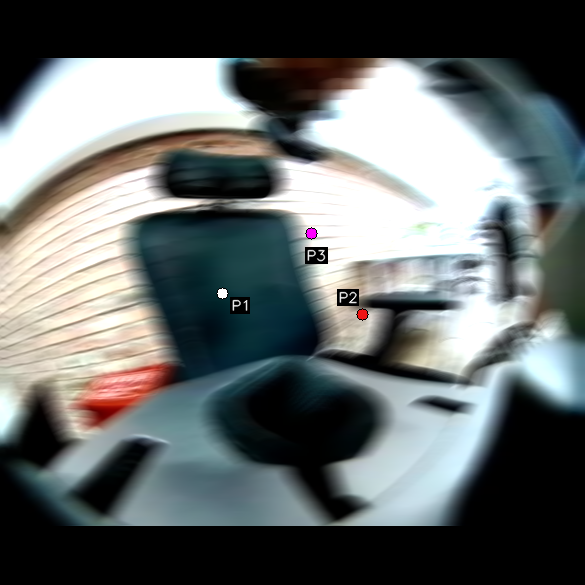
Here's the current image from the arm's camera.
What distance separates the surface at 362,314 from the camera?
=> 93.6 cm
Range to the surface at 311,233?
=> 68.5 cm
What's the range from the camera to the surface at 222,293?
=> 36.8 cm
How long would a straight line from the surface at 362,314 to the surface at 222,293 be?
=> 89.9 cm
